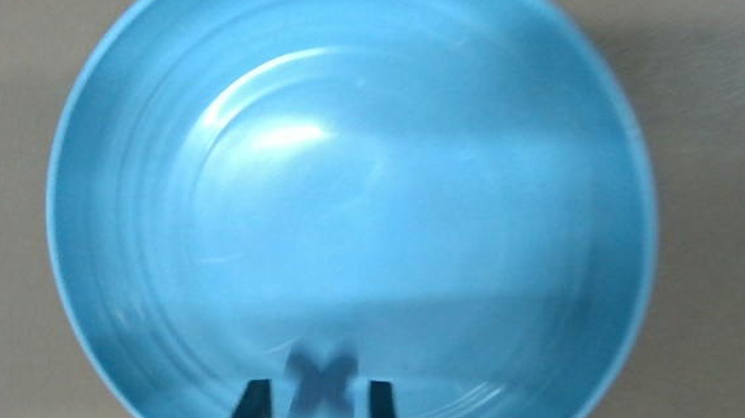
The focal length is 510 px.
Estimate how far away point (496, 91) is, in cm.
15.7
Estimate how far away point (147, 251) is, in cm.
19.0
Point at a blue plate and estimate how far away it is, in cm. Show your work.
Location: (125, 180)
Edges: (60, 295), (638, 127)
Size in pixels = sqrt((638 - 60)^2 + (295 - 127)^2) = 602 px
Real size: about 19.7 cm
Distance = focal length * real size / size in pixels = 510 * 19.7 / 602 = 16.7 cm
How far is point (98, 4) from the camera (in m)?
0.176
